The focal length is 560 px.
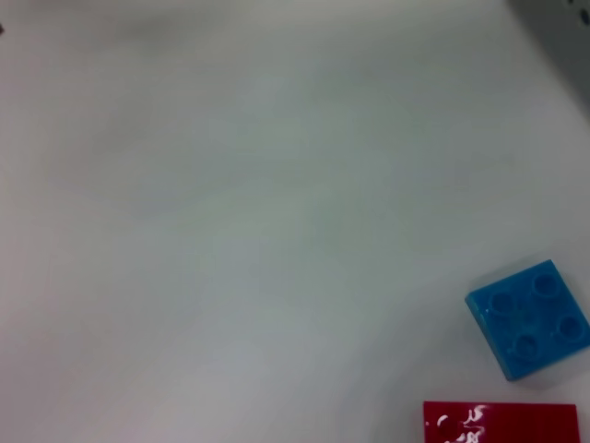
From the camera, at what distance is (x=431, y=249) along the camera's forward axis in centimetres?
21.5

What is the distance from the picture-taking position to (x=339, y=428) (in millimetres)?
198

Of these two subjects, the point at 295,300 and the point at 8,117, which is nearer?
the point at 295,300

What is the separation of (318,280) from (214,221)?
49 mm

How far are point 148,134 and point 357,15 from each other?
10.7 cm

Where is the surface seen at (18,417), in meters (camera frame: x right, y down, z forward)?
(-0.106, 0.073, 0.211)

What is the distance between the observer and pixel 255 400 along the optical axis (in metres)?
0.204

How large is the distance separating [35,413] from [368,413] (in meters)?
0.124

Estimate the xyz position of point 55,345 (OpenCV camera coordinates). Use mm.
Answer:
(-95, 47, 219)

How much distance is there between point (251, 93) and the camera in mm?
245

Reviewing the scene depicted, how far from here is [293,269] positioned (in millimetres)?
218

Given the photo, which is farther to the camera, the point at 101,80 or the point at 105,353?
the point at 101,80

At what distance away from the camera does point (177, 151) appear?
240 millimetres

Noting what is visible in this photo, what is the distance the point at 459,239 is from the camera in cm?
21.5

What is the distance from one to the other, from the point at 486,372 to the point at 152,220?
14.1 centimetres

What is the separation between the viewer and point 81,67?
0.259 m

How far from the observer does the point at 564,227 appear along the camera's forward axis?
213 mm

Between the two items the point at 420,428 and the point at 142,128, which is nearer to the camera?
the point at 420,428

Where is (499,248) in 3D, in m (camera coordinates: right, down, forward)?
(0.075, 0.010, 0.213)

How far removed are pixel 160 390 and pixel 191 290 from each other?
0.039 m

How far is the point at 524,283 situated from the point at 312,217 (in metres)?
0.082
